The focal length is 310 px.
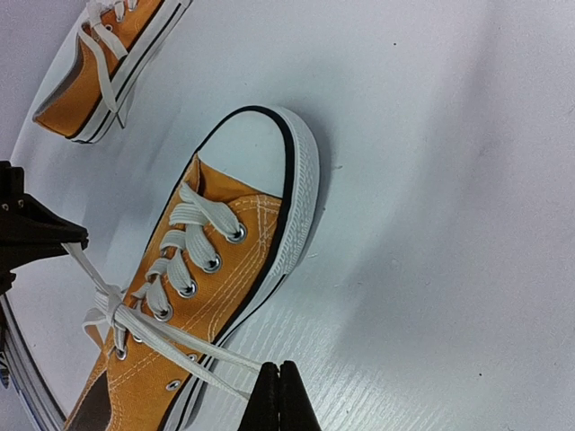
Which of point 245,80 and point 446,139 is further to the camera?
point 245,80

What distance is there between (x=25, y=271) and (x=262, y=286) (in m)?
0.400

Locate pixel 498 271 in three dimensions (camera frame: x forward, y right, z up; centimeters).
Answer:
(12.5, 10.7, -2.7)

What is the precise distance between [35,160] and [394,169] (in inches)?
19.33

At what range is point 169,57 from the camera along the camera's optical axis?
0.838ft

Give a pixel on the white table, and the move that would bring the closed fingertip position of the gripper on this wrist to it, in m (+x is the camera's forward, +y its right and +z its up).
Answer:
[431, 225], offset (0.050, 0.074, 0.046)

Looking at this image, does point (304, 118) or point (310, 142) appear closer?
point (310, 142)

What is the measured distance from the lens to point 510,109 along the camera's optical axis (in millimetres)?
132

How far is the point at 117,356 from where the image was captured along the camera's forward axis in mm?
128

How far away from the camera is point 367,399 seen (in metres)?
0.140

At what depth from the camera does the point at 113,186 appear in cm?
25.4

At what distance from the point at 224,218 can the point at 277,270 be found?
0.123 ft

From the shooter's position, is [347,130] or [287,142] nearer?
[287,142]

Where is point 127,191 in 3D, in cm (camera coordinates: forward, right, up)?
(24.4, -13.2, 2.1)

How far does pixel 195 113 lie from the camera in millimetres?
224

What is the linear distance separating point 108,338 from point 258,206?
0.330ft

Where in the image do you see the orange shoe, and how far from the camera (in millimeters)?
[252, 211], 137 millimeters

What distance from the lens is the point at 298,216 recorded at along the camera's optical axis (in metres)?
0.145

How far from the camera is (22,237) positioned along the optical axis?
0.492 feet
